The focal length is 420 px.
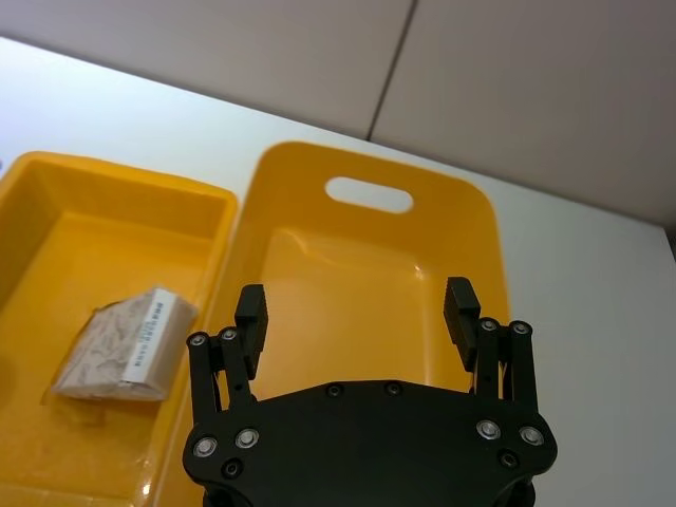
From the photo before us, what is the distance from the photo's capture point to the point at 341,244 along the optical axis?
428 mm

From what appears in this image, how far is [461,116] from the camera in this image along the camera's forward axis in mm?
490

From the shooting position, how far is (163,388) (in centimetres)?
25.4

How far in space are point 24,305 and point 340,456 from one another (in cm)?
35.7

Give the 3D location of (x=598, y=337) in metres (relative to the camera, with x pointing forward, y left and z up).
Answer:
(0.445, -0.280, -0.091)

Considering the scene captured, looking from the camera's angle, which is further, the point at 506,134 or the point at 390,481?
the point at 506,134

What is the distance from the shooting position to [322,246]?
423mm

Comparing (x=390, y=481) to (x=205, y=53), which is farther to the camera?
(x=205, y=53)

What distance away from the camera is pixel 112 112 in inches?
19.64

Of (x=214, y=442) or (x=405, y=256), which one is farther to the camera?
(x=405, y=256)

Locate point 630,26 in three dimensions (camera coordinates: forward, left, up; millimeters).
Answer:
(366, -258, 201)

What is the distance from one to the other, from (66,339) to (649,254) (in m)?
0.656

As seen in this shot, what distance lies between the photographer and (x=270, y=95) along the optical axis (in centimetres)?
53.7

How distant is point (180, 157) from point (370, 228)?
0.243 meters

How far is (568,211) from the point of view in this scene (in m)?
0.534

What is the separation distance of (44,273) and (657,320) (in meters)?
0.640

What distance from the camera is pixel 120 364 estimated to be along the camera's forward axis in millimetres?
253

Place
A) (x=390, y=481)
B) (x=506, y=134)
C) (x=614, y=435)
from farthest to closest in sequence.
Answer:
(x=506, y=134)
(x=614, y=435)
(x=390, y=481)

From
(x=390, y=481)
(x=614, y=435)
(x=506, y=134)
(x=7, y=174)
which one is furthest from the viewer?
(x=506, y=134)

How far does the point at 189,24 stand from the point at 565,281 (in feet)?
1.736

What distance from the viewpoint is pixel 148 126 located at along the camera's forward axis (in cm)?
49.8

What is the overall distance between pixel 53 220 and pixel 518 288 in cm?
46.6

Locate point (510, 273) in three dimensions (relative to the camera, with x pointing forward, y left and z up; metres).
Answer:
(0.462, -0.191, -0.022)
